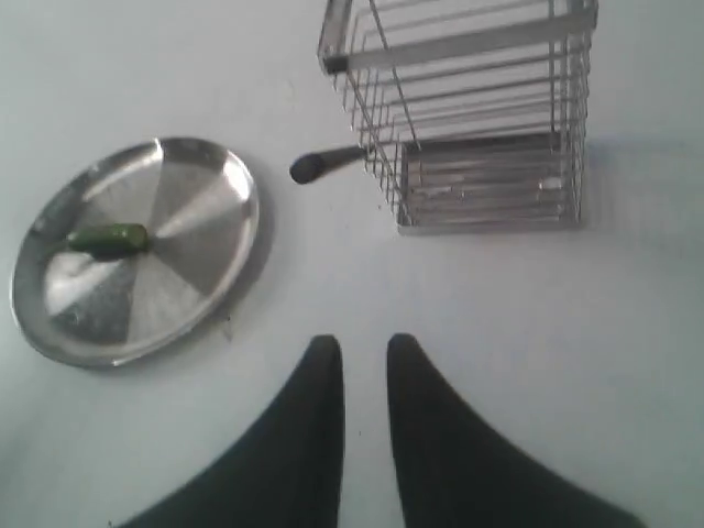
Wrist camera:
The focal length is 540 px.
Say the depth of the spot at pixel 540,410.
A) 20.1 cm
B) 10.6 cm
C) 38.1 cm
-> C)
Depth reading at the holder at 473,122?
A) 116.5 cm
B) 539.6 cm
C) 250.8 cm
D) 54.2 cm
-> D)
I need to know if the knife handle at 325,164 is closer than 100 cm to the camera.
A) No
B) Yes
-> B)
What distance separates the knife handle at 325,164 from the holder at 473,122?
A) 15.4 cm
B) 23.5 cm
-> A)
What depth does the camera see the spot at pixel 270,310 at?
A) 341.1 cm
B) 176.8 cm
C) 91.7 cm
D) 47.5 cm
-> D)
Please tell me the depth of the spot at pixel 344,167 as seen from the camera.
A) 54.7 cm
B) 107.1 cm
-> A)
